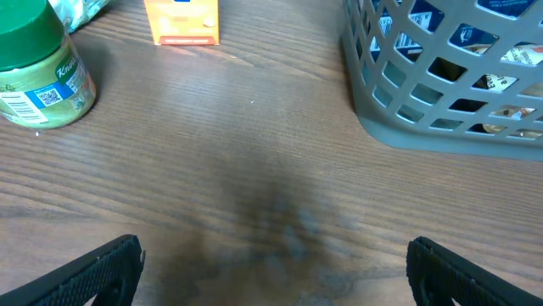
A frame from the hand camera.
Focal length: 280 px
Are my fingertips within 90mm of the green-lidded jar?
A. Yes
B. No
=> B. No
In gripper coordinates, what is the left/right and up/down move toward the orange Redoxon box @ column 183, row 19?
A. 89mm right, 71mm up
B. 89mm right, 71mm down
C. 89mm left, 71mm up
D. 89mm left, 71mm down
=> C. 89mm left, 71mm up
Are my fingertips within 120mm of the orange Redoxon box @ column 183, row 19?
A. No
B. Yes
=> A. No
